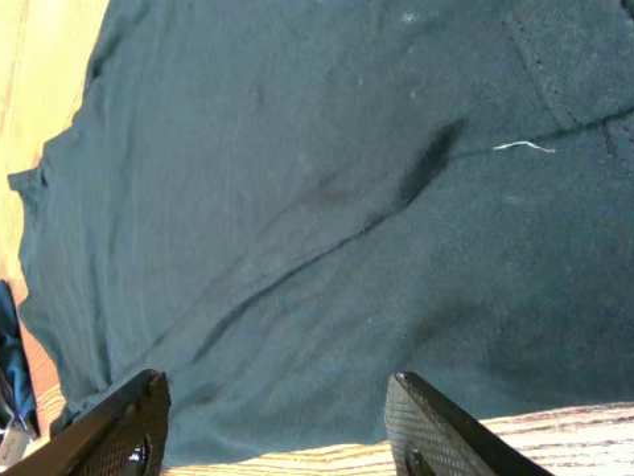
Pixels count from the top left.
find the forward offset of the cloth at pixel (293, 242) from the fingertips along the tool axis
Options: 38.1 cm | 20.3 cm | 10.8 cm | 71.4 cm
10.8 cm
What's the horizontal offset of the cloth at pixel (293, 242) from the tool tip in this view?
0.7 cm right
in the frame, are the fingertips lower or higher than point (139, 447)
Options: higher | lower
higher
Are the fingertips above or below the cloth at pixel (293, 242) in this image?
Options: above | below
below
